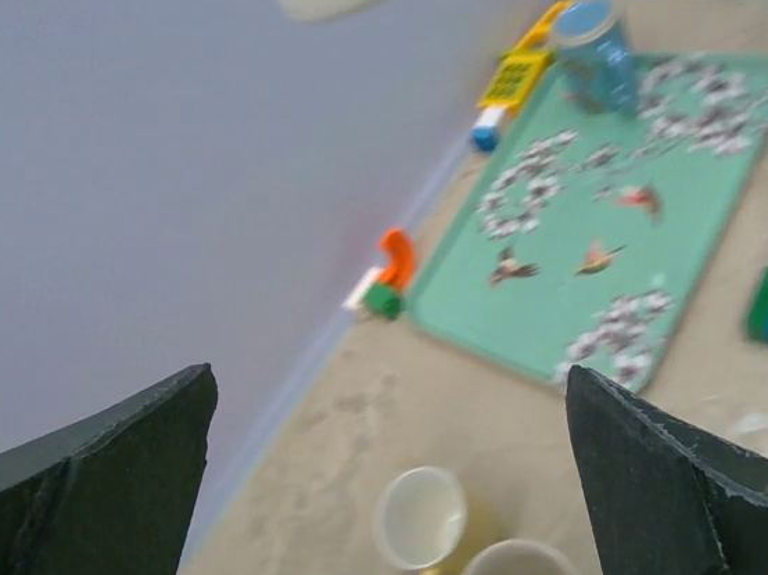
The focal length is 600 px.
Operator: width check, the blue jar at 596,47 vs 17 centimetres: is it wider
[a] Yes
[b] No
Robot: [b] No
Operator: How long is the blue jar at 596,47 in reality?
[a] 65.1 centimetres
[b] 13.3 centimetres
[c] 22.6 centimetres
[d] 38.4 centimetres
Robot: [b] 13.3 centimetres
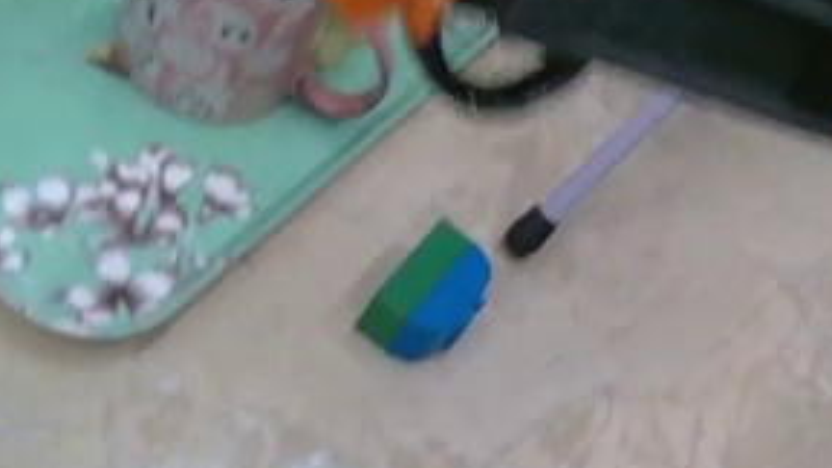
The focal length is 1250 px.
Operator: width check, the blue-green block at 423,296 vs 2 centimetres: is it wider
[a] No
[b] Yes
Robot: [b] Yes
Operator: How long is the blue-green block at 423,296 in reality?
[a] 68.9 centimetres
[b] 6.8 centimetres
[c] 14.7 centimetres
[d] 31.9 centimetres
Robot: [b] 6.8 centimetres
